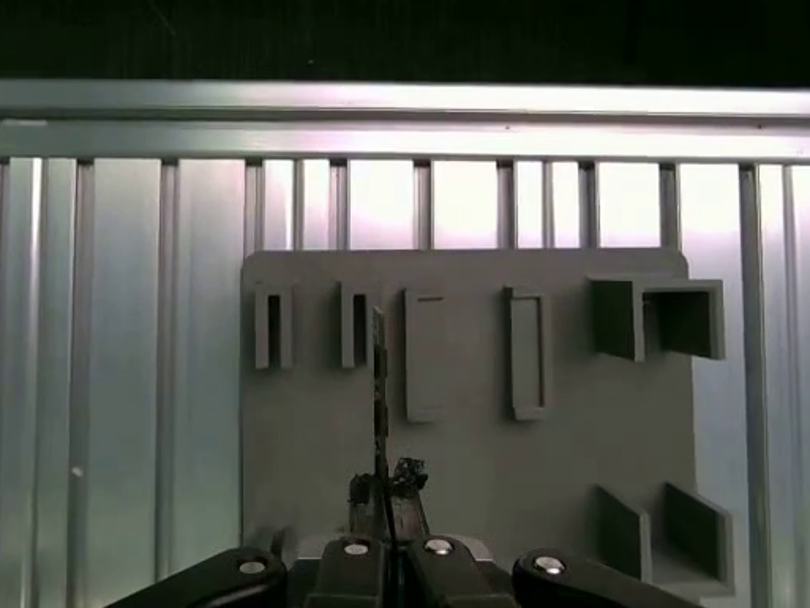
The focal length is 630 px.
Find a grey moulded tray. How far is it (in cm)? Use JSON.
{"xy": [539, 389], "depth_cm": 27.7}
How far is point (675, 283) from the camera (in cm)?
25.4
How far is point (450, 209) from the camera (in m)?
0.30
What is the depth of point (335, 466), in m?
0.28
